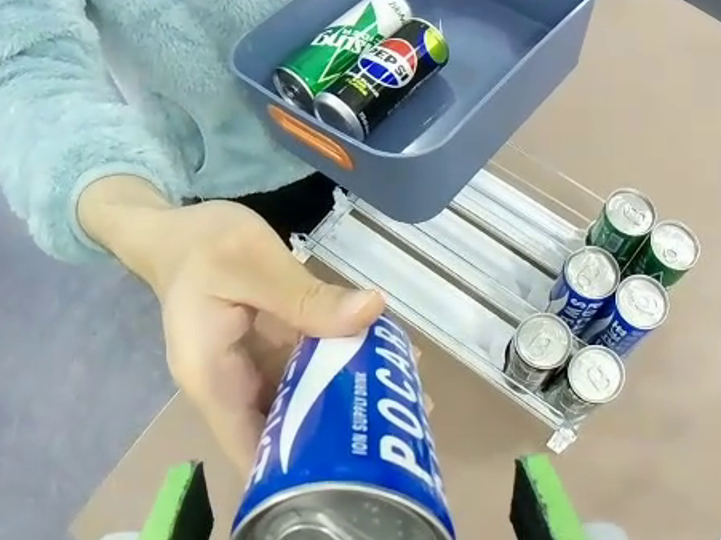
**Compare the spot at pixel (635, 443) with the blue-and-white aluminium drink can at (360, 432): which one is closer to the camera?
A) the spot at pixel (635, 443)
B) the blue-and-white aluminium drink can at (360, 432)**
B) the blue-and-white aluminium drink can at (360, 432)

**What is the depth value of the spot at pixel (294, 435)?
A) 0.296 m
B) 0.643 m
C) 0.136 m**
C) 0.136 m

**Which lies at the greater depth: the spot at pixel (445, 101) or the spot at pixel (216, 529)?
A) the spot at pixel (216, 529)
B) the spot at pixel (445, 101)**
A) the spot at pixel (216, 529)

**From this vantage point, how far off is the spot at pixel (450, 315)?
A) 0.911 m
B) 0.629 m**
B) 0.629 m

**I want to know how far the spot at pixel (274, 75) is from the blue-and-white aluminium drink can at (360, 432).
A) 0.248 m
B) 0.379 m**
B) 0.379 m

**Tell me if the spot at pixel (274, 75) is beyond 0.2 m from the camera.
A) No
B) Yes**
B) Yes

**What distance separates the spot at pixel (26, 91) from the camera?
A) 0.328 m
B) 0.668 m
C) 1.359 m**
A) 0.328 m

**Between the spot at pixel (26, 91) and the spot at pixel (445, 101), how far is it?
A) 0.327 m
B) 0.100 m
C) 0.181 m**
A) 0.327 m

